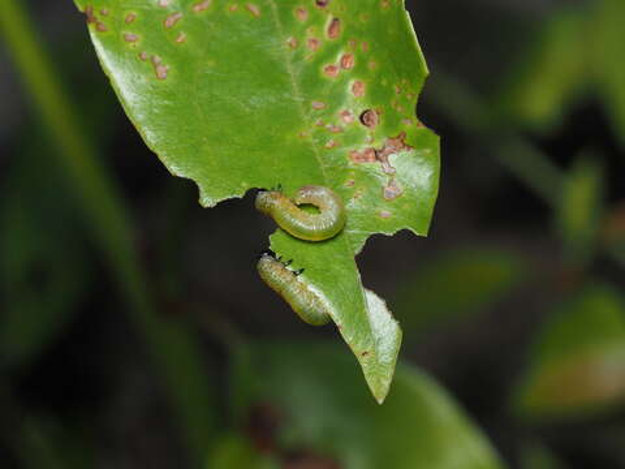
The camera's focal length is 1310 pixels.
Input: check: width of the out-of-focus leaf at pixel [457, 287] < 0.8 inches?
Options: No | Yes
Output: Yes
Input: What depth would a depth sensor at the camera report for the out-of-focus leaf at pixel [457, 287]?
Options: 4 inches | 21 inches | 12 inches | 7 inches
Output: 7 inches
